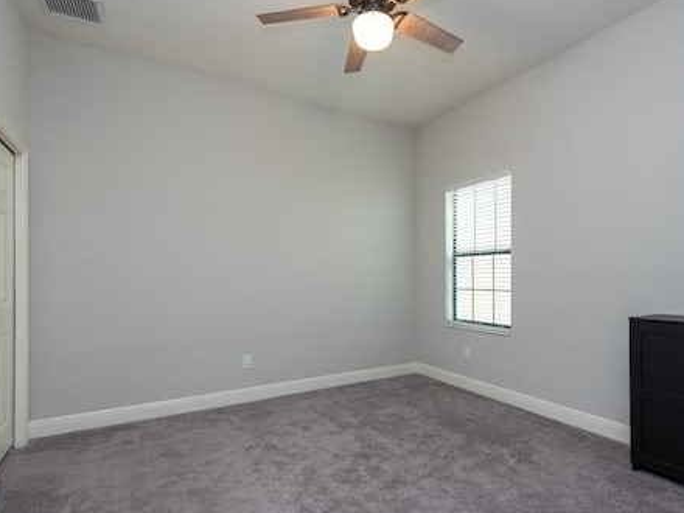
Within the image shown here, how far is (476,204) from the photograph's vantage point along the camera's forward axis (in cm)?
435

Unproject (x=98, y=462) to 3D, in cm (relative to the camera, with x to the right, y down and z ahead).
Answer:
(-153, 132, 289)

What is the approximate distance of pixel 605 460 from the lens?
8.50ft

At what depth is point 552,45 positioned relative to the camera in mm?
3319

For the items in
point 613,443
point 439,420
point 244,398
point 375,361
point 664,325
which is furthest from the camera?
point 375,361

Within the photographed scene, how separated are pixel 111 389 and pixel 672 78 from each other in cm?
458

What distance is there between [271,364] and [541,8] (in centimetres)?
362

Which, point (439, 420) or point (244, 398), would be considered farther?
point (244, 398)

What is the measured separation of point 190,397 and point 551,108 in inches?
153

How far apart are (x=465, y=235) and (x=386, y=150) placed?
4.51 ft

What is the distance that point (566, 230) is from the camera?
335cm

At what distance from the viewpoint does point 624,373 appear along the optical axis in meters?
2.89

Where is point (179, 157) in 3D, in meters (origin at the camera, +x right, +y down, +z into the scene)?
(-1.37, -0.84, 3.95)

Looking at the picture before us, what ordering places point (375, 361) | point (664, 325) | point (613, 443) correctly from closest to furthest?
point (664, 325) < point (613, 443) < point (375, 361)

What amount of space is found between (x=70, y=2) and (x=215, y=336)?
2617 millimetres

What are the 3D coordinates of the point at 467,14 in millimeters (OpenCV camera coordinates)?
(860, -1636, 2984)

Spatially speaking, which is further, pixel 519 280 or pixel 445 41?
pixel 519 280

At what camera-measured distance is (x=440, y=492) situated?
7.62 feet

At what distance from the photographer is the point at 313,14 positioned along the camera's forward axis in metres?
2.43

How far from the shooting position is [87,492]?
98.8 inches

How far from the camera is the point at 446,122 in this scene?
4.73 metres

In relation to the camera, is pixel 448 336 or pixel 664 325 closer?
pixel 664 325

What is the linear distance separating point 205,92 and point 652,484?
437cm
